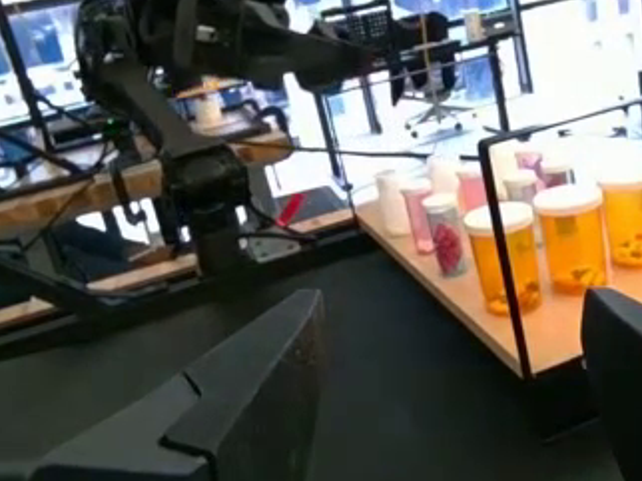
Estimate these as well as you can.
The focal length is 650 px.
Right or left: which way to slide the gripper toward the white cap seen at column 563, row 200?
Right for the white cap seen at column 563, row 200.
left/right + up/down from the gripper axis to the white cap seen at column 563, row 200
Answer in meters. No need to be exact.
It's 0.09 m right and 0.09 m down.
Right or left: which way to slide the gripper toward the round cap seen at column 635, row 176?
Right for the round cap seen at column 635, row 176.
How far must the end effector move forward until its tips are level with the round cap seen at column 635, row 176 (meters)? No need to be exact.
The round cap seen at column 635, row 176: 0.33 m.
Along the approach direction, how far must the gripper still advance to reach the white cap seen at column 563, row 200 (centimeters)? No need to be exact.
The white cap seen at column 563, row 200 is 31 cm ahead.
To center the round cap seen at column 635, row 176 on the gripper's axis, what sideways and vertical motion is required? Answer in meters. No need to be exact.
Shift 0.14 m right and 0.08 m down.
